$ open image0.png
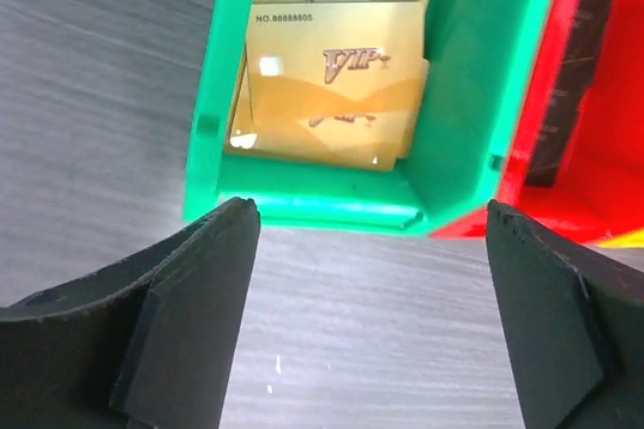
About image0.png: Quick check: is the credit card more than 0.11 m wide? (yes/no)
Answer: No
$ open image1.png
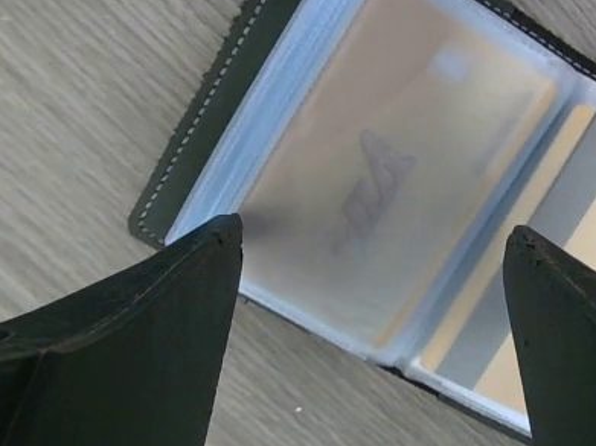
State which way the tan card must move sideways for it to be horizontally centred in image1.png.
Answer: Left
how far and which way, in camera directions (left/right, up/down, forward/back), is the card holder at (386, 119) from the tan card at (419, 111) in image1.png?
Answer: Left by 0.009 m / down by 0.002 m / back by 0.000 m
